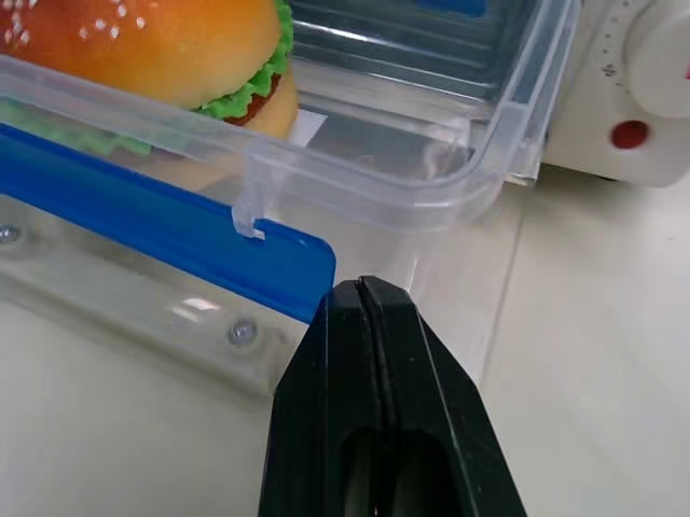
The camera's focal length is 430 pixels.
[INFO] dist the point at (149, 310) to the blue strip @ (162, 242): 6.8 cm.
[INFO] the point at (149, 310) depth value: 16.8 cm.
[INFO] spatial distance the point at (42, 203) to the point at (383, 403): 11.4 cm.
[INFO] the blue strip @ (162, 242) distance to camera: 11.2 cm.
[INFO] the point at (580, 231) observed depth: 18.7 cm.
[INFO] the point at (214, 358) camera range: 15.6 cm.
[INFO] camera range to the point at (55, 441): 14.2 cm.
